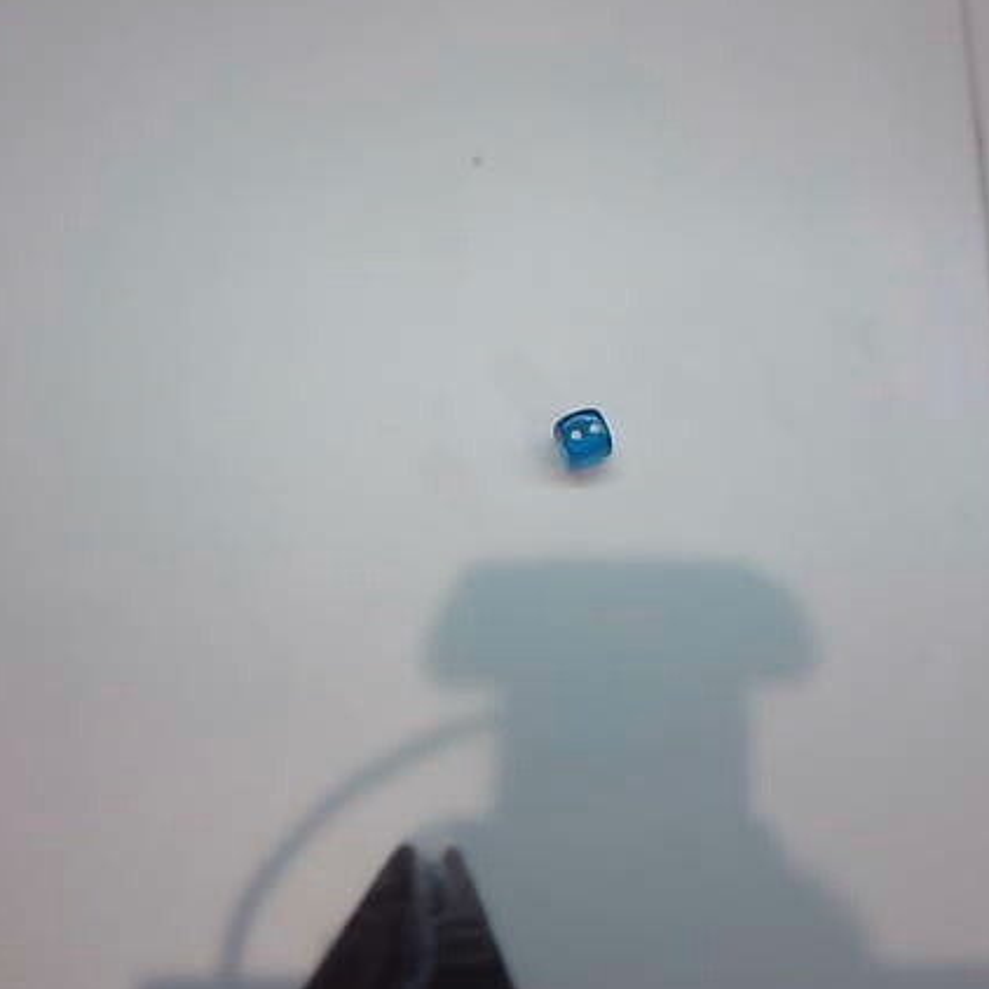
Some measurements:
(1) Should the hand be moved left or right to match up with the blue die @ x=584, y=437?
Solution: right
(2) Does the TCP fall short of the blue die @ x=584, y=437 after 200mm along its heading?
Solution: no
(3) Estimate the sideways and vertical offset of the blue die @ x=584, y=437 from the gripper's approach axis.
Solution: right 20mm, down 53mm
